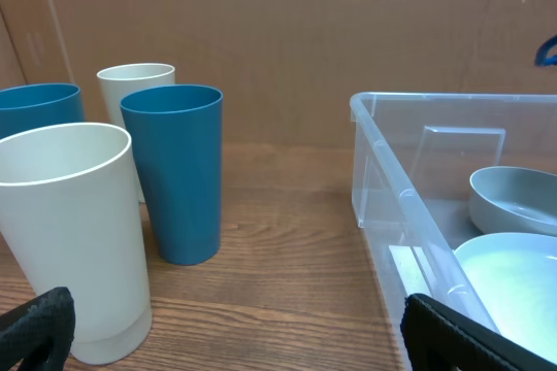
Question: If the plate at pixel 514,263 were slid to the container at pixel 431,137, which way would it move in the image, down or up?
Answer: Up.

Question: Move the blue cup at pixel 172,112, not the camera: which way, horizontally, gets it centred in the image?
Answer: Right.

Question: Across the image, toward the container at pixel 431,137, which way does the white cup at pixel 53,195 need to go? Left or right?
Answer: Right.

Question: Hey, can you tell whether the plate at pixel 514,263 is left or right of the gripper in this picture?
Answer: Right.

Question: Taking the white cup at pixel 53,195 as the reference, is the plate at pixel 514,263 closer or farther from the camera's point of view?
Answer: Farther.

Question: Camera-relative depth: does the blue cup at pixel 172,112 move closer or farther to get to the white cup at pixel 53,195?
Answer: Closer.

